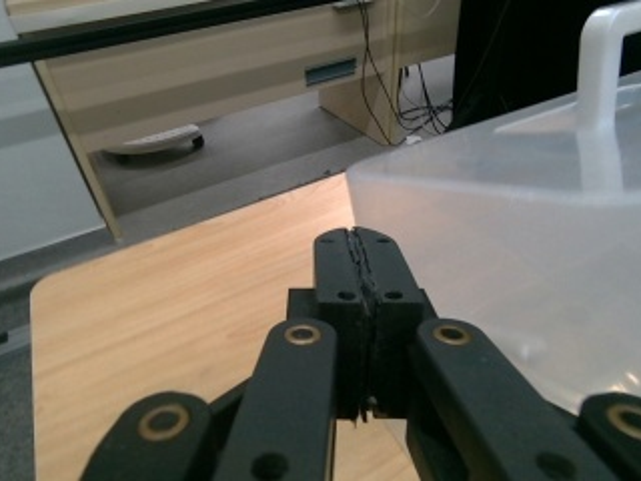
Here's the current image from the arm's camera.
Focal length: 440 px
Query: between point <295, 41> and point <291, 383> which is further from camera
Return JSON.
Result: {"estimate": "point <295, 41>"}
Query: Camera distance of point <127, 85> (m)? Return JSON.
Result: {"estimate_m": 1.25}
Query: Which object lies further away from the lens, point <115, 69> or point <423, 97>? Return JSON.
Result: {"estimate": "point <423, 97>"}
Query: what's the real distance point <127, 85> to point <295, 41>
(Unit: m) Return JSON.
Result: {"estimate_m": 0.56}
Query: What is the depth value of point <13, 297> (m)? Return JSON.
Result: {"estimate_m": 1.28}
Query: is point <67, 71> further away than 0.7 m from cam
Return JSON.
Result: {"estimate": true}
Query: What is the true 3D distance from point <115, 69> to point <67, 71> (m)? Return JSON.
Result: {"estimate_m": 0.12}
